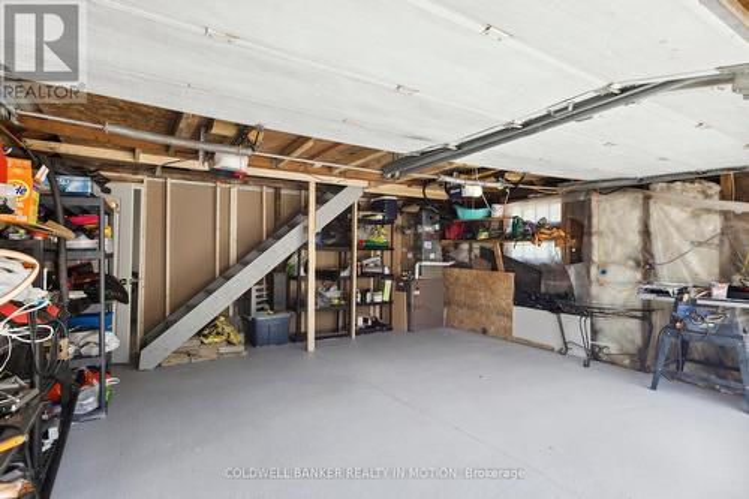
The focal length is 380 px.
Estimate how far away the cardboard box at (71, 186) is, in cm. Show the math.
Edge pixels: (44, 183), (93, 186)
Actual size ≈ 36.0 cm
Apparent size = √((93 - 44)² + (186 - 183)²) = 49 px
Distance = focal length × actual size / apparent size = 380 × 36.0 / 49 = 279.2 cm
